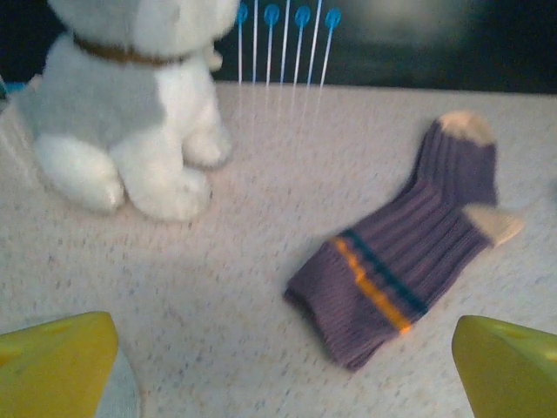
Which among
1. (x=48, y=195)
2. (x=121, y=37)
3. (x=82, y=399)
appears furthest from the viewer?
(x=48, y=195)

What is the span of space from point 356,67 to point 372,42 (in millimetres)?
36

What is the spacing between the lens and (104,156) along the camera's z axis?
0.829 feet

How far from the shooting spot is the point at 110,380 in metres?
0.19

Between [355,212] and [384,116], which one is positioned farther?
[384,116]

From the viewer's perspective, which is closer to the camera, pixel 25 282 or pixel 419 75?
pixel 25 282

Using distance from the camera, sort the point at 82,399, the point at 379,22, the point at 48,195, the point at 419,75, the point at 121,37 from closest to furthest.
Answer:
the point at 82,399, the point at 121,37, the point at 48,195, the point at 379,22, the point at 419,75

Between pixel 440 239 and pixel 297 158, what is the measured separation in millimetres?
157

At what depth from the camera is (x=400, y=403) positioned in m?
0.20

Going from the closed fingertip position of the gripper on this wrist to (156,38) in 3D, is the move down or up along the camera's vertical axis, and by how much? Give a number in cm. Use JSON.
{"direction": "up", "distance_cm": 14.0}

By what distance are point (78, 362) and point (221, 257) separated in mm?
184

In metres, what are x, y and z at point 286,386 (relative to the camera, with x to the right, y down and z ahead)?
(0.005, 0.108, 0.204)

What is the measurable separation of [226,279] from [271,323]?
4.7 cm

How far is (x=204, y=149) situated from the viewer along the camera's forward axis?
1.018ft

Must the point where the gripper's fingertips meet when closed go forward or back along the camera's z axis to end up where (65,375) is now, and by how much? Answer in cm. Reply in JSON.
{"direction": "back", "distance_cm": 1.9}

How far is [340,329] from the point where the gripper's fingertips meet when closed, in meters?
0.14

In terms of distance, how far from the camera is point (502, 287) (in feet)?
0.86

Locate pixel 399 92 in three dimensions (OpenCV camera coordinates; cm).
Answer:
(16.8, -16.0, 46.5)

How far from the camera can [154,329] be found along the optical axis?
22.1 cm

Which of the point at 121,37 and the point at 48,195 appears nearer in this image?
the point at 121,37

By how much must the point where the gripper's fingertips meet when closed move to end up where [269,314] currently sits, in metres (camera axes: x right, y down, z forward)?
(-0.008, 0.039, 0.141)

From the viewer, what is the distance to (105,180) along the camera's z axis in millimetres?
264

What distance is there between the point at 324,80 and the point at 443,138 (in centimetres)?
17.6

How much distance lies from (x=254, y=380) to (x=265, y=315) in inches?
1.66

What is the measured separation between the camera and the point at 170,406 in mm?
192

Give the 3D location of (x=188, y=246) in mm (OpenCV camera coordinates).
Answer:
(-71, 30, 267)

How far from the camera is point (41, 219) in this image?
275mm
